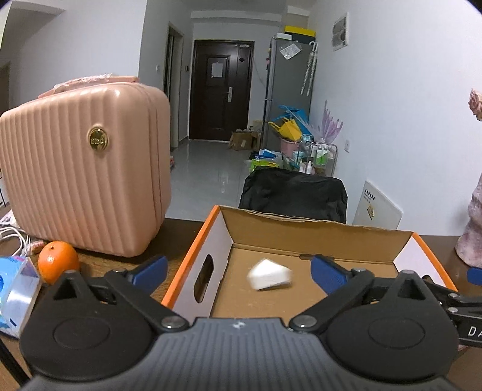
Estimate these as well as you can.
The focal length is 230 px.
**Question:** Turned upside down by a half turn, would the image show the pink suitcase located at (x=84, y=152) in its right half?
(A) no (B) yes
**Answer:** B

**Question:** From the camera's own point of view, is the pink suitcase located at (x=84, y=152) toward its left or right?
(A) right (B) left
**Answer:** B

